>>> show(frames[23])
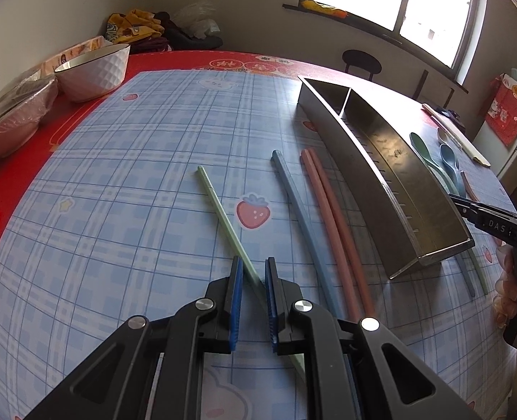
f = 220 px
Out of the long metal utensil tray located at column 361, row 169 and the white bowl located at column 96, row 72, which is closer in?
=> the long metal utensil tray
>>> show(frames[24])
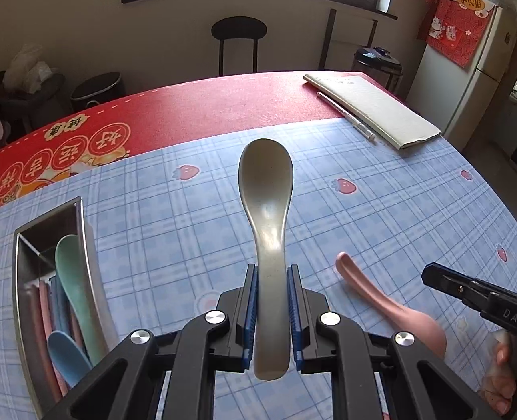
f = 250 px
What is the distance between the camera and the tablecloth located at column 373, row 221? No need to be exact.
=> approx. 245 millimeters
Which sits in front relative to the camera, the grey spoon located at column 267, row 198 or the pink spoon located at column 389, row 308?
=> the grey spoon
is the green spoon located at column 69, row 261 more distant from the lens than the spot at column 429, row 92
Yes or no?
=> no
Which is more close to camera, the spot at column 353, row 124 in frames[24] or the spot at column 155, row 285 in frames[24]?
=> the spot at column 155, row 285 in frames[24]
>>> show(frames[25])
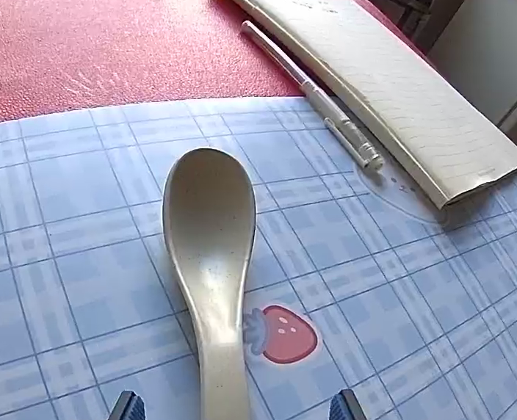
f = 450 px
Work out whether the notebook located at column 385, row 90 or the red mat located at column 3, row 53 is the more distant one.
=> the notebook
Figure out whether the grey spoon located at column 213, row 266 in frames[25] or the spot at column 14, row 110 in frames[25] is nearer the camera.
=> the grey spoon located at column 213, row 266 in frames[25]
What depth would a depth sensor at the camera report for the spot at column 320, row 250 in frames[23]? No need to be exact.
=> approx. 148 millimeters
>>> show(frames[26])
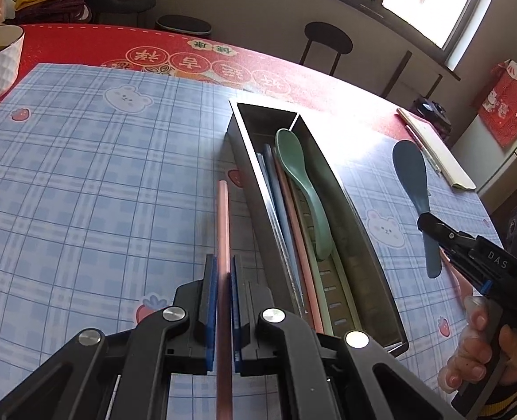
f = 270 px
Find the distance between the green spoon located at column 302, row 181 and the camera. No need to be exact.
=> approx. 276 millimeters
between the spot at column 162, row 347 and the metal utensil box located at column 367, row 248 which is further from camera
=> the metal utensil box located at column 367, row 248
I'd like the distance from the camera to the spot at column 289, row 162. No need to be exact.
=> approx. 290 millimeters
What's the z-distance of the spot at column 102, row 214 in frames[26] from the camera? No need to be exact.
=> approx. 193 millimeters
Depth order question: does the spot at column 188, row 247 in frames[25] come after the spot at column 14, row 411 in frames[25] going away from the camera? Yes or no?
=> yes
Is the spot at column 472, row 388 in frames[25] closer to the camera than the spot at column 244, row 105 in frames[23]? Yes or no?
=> yes
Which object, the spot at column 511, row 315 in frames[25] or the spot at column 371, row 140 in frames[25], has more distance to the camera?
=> the spot at column 371, row 140 in frames[25]
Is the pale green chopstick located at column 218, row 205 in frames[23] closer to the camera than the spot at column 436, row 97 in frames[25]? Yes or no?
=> yes
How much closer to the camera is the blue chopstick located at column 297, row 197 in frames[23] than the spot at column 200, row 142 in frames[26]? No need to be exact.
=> 118 millimeters
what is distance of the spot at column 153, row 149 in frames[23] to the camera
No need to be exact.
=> approx. 190 millimeters
